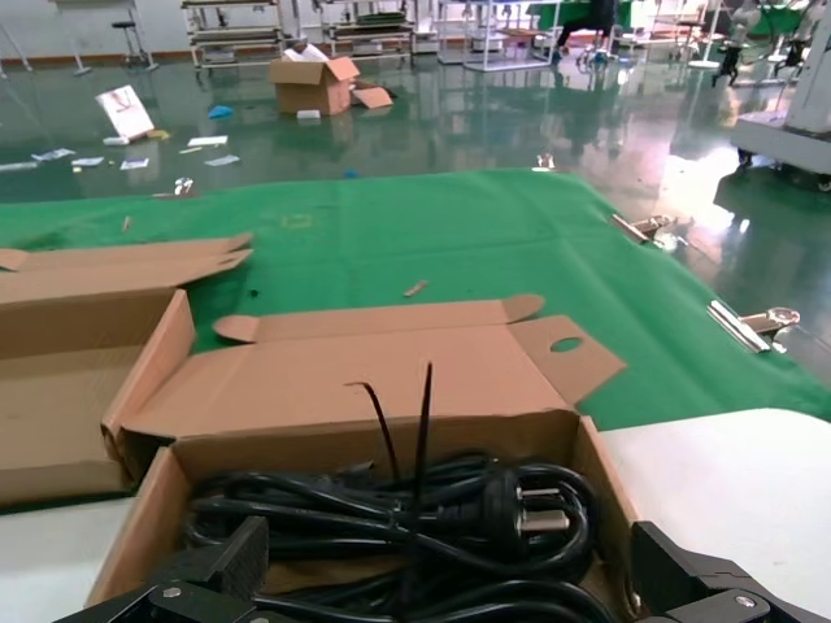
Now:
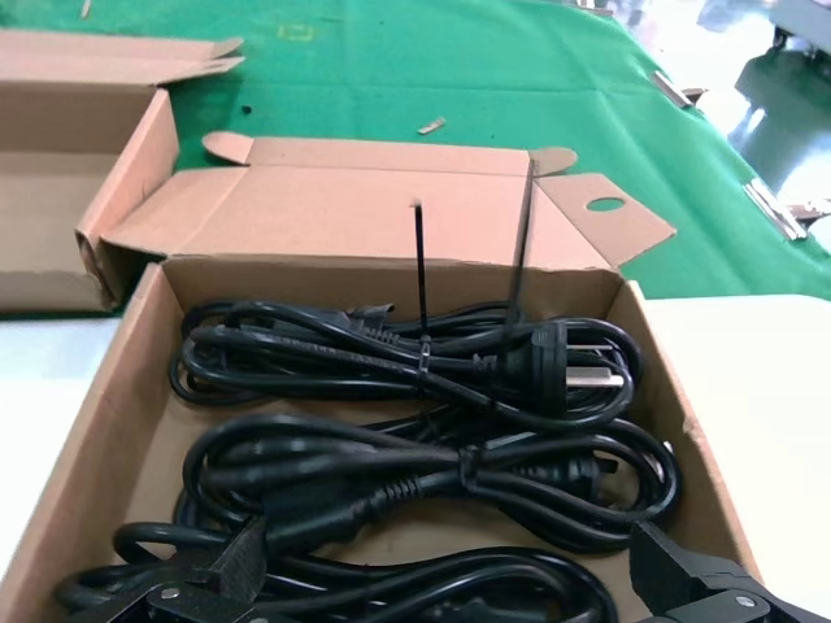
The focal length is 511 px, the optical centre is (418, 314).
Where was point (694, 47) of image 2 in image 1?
[669, 173]
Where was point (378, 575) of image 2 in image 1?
out of view
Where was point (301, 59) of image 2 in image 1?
[301, 243]
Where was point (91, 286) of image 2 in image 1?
[113, 470]
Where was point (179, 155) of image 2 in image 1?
[195, 339]
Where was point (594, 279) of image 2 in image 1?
[552, 419]
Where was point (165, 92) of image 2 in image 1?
[183, 291]
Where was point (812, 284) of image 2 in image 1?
[783, 394]
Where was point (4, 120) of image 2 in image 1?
[52, 328]
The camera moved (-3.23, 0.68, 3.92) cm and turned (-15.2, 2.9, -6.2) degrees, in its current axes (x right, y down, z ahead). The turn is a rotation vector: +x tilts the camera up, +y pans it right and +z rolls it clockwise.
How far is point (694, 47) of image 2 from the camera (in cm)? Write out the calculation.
Match in image 1: (669, 173)
Lens distortion: small
Corrected for the turn = (669, 173) rotated by (15.2, -2.9, 6.2) degrees = (685, 49)
Parallax in x = 685 - 694 = -9 px, too small to triangulate
Estimated depth ≈ 298.1 cm
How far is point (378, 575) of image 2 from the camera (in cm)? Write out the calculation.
Match in image 1: out of view, so can't triangulate
Estimated depth ≈ 19.2 cm
